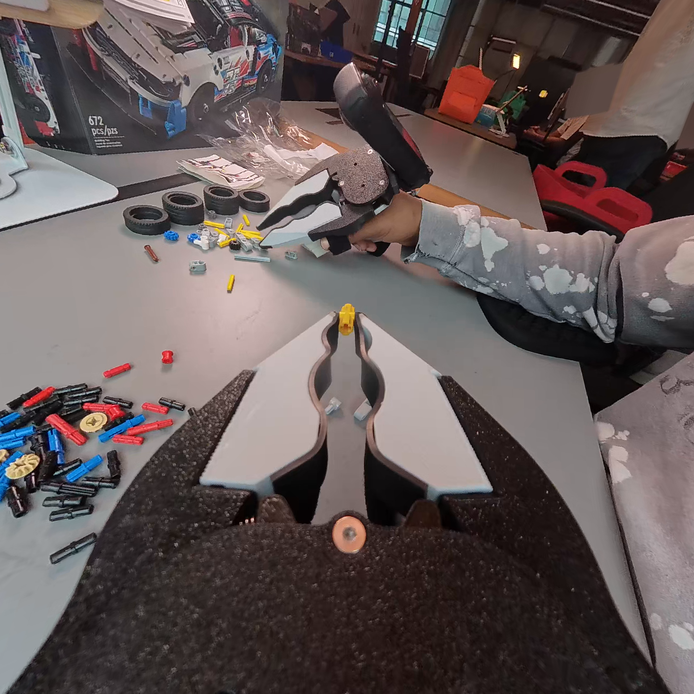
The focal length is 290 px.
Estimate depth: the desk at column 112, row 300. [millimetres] 248
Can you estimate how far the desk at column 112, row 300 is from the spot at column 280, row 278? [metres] 0.15
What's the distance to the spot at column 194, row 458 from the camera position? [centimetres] 7
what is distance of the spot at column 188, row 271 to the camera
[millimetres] 295
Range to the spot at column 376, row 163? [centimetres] 30
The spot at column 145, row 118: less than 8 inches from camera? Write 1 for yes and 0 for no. 0
